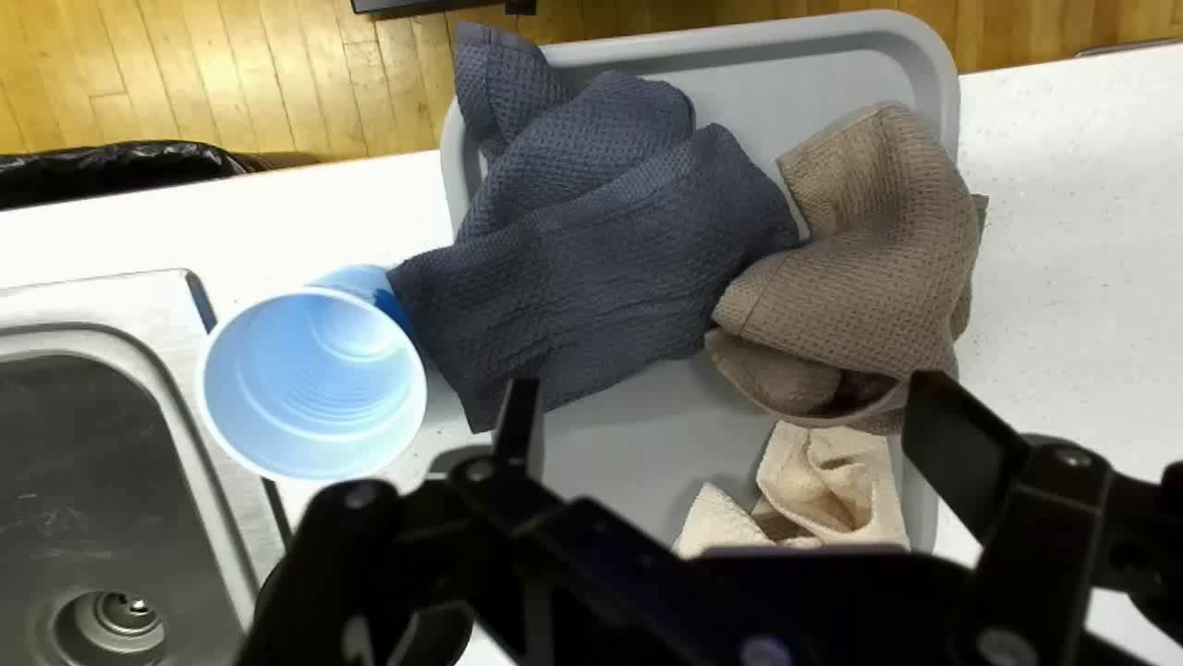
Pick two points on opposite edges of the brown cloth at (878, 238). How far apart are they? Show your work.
Actual size: about 17.8 cm
Edge pixels: (799, 425), (925, 130)
Size in the image = sqrt((925 - 799)^2 + (425 - 130)^2) = 321 px
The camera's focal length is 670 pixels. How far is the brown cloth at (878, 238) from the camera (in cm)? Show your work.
Distance = focal length * actual size / size in the image = 670 * 17.8 / 321 = 37.2 cm
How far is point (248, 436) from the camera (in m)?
0.301
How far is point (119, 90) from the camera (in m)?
1.137
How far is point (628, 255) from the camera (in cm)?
36.7
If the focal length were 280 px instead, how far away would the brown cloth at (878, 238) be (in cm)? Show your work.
Distance = focal length * actual size / size in the image = 280 * 17.8 / 321 = 15.5 cm
